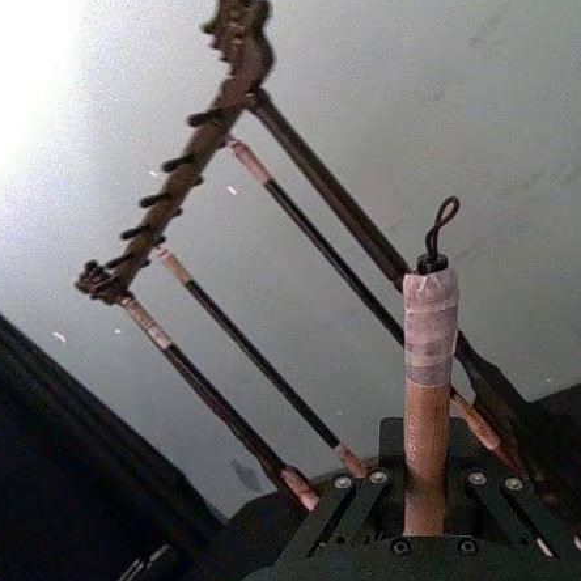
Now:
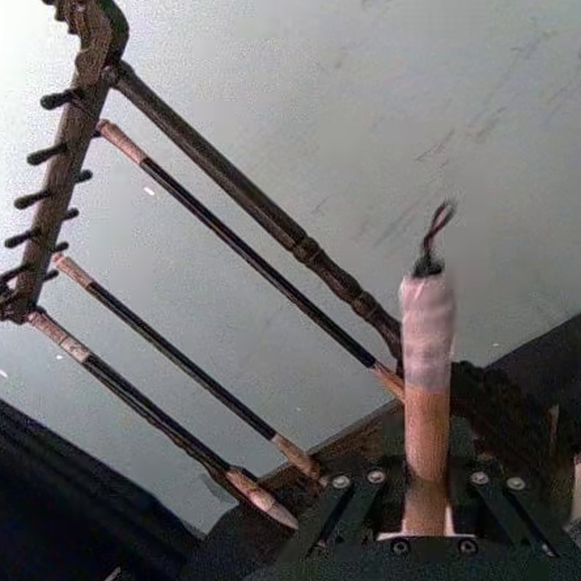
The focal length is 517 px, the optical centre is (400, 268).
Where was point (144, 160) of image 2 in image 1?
[269, 180]
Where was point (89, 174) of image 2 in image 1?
[201, 180]
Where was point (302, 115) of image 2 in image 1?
[394, 140]
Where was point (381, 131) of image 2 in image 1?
[468, 164]
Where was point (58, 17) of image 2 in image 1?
[214, 46]
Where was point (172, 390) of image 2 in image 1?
[219, 378]
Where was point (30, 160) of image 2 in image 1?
[165, 168]
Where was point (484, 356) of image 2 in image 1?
[535, 390]
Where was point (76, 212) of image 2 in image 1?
[180, 211]
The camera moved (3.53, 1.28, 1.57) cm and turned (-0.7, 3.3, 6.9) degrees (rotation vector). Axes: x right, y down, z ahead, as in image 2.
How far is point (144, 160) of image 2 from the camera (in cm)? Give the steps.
Same point in image 1: (269, 180)
Lens distortion: small
Corrected for the turn = (269, 180) rotated by (0.7, -3.3, -6.9) degrees = (226, 190)
Parallax in x = 226 − 144 = 82 px
Pixels from centre = 226 − 400 = -174 px
Depth = (focal length × move right − pixels from centre × move ahead) / parallax = (517 × 3.53 − (-174) × 1.57) / 82 = (1825.01 − (-273.18)) / 82 = 2098.19 / 82 = 25.6 cm
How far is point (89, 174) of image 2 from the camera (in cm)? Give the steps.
Same point in image 1: (201, 180)
Lens distortion: small
Corrected for the turn = (201, 180) rotated by (0.7, -3.3, -6.9) degrees = (156, 198)
Parallax in x = 156 − 89 = 67 px
Pixels from centre = 156 − 400 = -244 px
Depth = (focal length × move right − pixels from centre × move ahead) / parallax = (517 × 3.53 − (-244) × 1.57) / 67 = (1825.01 − (-383.08)) / 67 = 2208.09 / 67 = 33.0 cm
